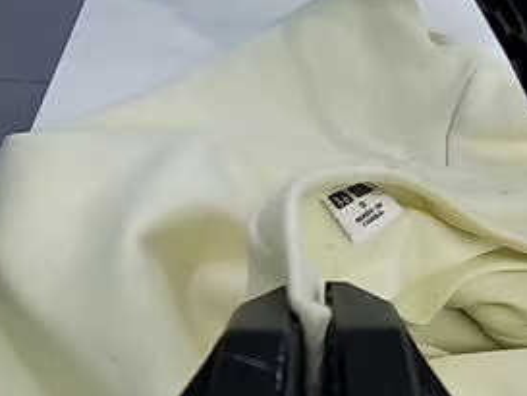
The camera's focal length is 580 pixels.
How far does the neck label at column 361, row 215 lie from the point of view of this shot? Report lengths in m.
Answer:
0.149 m
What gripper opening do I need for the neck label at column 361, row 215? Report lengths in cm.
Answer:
1.4 cm
